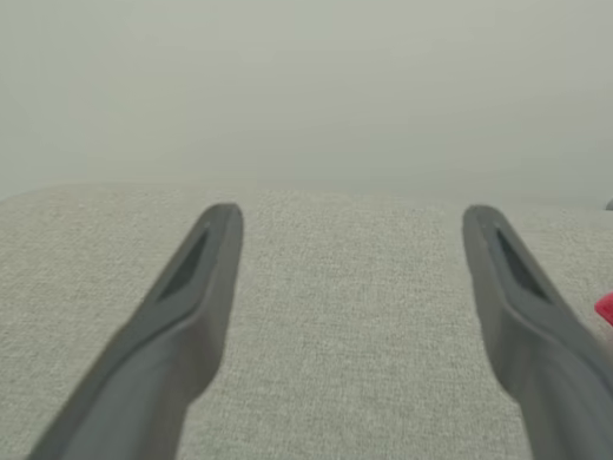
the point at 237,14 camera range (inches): 26
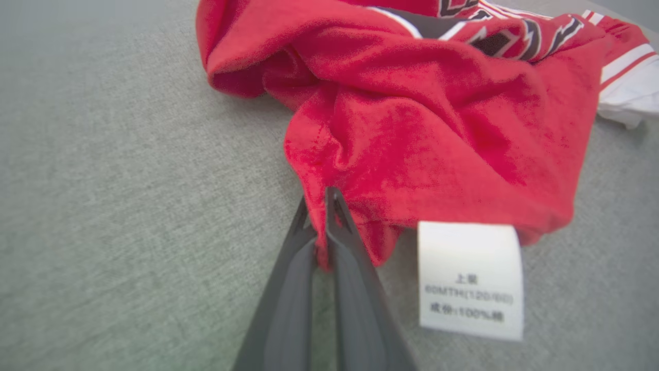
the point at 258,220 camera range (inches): 4
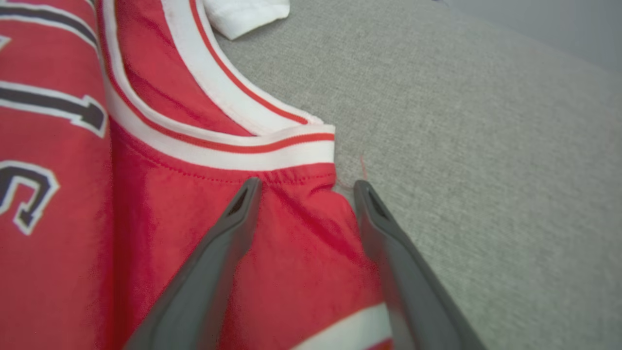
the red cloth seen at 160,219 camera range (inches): 3
